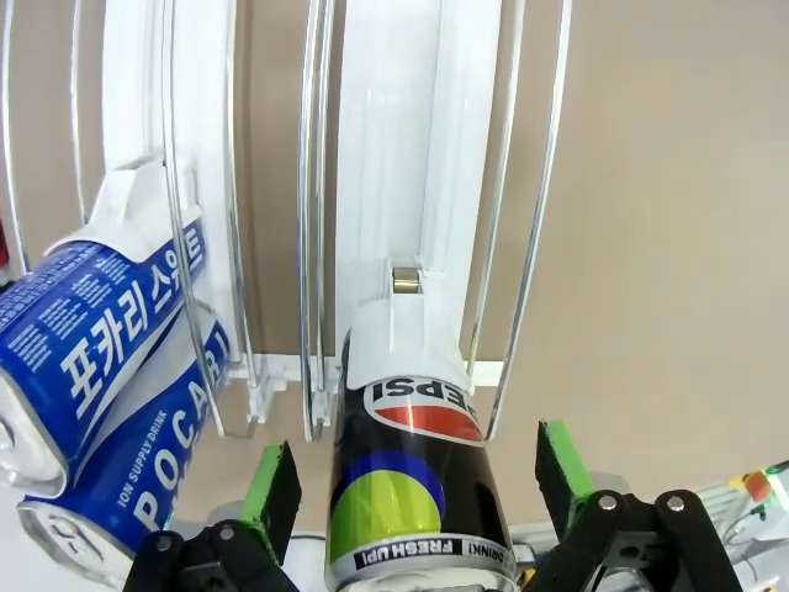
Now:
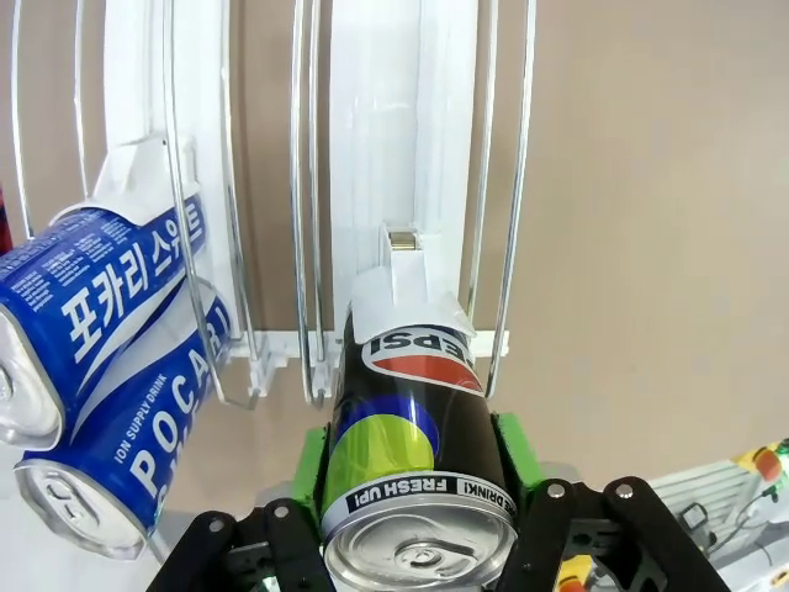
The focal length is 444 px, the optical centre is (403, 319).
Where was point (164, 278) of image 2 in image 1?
[164, 313]
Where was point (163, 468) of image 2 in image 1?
[165, 505]
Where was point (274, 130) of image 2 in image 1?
[278, 154]
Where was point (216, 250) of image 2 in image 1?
[216, 272]
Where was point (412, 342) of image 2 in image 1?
[415, 389]
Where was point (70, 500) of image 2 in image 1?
[74, 539]
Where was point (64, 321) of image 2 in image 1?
[64, 378]
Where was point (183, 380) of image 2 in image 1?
[183, 415]
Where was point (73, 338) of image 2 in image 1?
[74, 394]
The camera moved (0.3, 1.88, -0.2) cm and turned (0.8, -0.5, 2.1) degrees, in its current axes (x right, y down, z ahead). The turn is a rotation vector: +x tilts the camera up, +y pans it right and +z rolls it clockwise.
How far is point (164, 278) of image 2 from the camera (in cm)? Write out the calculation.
Match in image 1: (164, 313)
Lens distortion: too large to triangulate
Depth ≈ 15.4 cm
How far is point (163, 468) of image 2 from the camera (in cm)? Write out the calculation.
Match in image 1: (165, 505)
Lens distortion: too large to triangulate
Depth ≈ 13.3 cm
